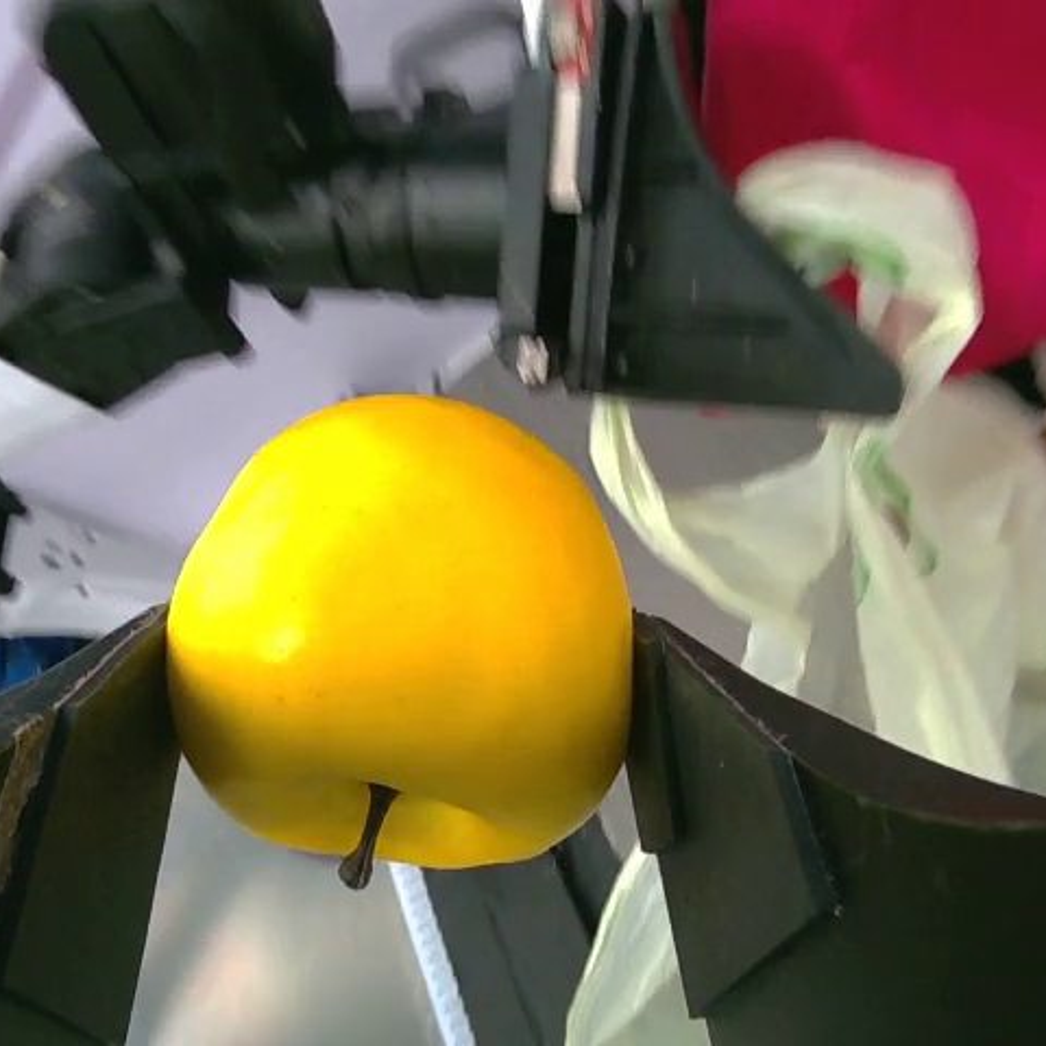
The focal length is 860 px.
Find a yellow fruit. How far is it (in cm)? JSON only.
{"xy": [402, 633], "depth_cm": 11.1}
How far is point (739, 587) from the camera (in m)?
0.26
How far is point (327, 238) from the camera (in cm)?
25.5
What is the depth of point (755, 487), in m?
0.27
